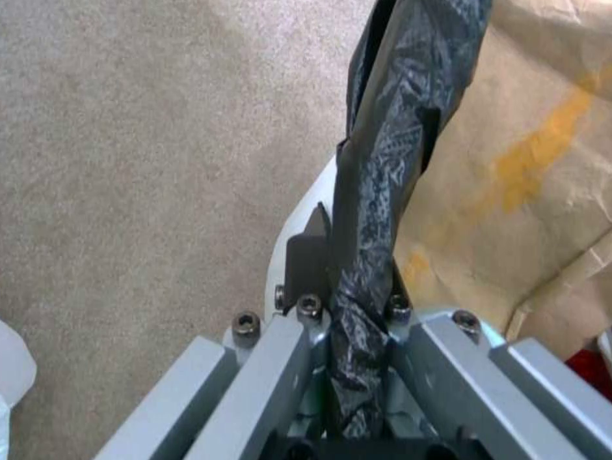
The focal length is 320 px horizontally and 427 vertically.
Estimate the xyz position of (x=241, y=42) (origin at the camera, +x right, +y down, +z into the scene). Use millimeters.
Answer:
(-103, -225, 505)

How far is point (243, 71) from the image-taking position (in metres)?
0.495

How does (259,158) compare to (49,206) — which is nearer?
(49,206)

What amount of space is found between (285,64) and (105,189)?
31.4 centimetres

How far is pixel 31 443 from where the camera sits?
0.972ft

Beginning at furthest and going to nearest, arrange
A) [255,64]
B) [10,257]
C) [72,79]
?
1. [255,64]
2. [72,79]
3. [10,257]

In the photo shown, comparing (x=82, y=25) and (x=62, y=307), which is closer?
(x=62, y=307)

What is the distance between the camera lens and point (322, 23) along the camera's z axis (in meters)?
0.596

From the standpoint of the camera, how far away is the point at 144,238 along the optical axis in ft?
1.245

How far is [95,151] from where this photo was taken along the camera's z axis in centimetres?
37.6

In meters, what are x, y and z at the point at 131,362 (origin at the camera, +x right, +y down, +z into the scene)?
(-0.192, 0.109, 0.345)

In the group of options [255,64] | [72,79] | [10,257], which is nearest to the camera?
[10,257]

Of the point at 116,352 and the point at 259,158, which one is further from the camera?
the point at 259,158

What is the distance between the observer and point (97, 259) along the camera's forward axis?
353mm

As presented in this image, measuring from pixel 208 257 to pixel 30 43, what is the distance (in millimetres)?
282

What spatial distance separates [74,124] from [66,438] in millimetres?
259

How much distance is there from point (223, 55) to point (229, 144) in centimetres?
11.3

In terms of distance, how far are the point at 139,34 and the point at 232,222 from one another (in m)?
0.235

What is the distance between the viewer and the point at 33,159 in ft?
1.137

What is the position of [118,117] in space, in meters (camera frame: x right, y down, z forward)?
(-0.238, -0.107, 0.396)

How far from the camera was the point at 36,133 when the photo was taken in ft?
1.159

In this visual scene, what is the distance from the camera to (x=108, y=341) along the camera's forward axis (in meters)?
0.341

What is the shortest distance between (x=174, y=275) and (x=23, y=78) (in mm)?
240
